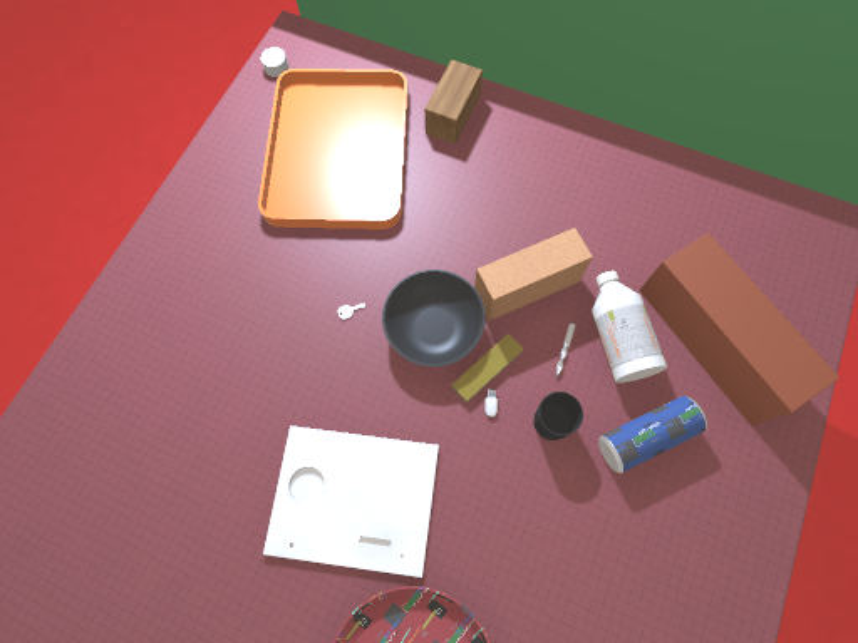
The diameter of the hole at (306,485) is 4.8 cm.
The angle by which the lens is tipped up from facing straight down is 20°.
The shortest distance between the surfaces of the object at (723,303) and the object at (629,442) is 6.1 cm.
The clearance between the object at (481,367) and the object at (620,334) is 10.8 cm.
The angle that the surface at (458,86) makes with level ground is 0°.
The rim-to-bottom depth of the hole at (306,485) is 0.8 cm.
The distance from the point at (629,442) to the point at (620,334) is 14.4 cm.
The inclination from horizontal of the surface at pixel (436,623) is 0°.
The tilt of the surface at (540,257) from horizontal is 0°.
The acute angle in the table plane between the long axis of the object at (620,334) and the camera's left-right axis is 78°.
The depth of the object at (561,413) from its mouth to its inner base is 5.9 cm.
